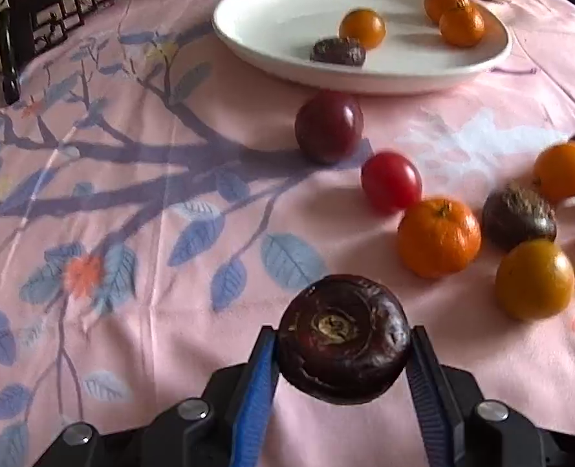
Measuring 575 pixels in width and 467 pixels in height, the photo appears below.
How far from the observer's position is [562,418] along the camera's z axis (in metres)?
0.13

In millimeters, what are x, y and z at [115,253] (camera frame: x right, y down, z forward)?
(-92, 10, 197)

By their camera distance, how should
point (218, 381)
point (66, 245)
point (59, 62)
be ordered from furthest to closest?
point (59, 62)
point (66, 245)
point (218, 381)

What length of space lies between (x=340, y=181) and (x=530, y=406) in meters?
0.15

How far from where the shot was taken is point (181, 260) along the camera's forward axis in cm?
19.1

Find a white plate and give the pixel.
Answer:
[277,11]

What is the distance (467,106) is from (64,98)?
1.118 ft

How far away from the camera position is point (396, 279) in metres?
0.18

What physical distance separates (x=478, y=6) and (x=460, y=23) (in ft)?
0.22

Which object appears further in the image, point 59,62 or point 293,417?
point 59,62

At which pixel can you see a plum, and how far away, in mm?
[328,126], 206 mm

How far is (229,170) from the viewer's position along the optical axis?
0.741ft

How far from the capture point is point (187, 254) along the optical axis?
7.62 inches

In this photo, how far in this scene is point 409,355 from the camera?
110 millimetres

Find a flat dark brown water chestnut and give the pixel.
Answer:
(345, 346)

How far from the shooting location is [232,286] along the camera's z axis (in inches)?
7.14

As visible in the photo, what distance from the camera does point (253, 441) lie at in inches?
3.28

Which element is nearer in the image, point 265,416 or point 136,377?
point 265,416

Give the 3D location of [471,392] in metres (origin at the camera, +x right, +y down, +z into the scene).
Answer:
(0.043, 0.039, 0.082)

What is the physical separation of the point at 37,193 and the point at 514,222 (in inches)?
11.43
